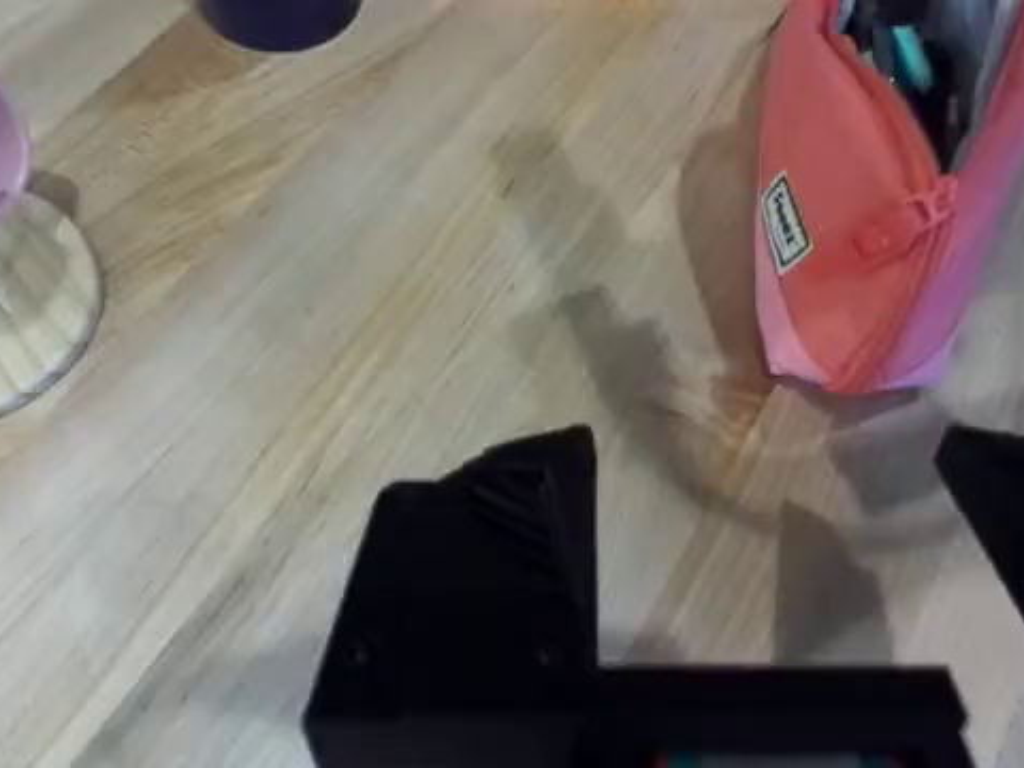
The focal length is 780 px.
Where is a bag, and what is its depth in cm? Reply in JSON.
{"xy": [877, 222], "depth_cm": 27.0}
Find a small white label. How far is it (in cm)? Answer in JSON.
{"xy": [781, 220], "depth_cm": 31.5}
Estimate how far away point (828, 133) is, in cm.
29.1
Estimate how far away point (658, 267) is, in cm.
34.3
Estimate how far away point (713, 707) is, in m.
0.091
